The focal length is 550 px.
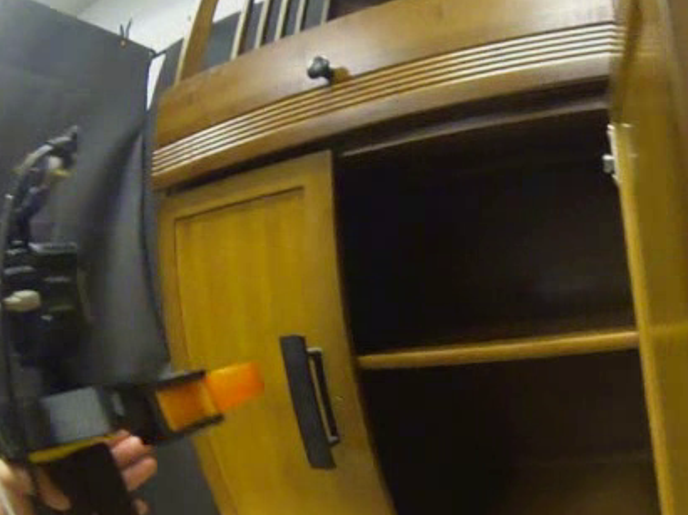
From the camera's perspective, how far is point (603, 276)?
0.671 metres

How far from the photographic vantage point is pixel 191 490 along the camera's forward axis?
1213 millimetres

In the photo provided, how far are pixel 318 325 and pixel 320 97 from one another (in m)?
0.250

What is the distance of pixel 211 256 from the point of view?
0.611 meters

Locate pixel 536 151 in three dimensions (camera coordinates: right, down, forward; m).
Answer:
(0.215, -0.141, 0.576)

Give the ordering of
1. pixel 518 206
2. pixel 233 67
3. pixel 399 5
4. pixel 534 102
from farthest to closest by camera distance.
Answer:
pixel 518 206
pixel 233 67
pixel 399 5
pixel 534 102

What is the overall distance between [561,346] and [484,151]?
0.906 ft

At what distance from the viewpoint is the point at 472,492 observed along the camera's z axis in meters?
0.675

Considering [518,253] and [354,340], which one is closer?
[354,340]

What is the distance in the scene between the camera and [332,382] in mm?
518

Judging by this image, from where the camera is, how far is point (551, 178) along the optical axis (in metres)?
0.712

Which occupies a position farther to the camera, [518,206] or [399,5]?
[518,206]

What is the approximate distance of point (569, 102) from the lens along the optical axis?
0.398 metres

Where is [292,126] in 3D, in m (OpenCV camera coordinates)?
(-0.063, -0.147, 0.541)

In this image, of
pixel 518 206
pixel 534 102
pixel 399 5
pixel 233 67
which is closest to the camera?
pixel 534 102

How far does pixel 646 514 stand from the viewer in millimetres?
471

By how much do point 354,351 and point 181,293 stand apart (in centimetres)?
25.3

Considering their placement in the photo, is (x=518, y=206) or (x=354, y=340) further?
(x=518, y=206)

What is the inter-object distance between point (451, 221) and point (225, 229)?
0.365m

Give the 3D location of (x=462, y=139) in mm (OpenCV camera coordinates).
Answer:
(108, -127, 492)

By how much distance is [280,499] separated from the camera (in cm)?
58.2

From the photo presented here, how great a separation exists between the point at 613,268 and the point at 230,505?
645 mm

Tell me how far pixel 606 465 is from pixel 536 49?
64.5 cm
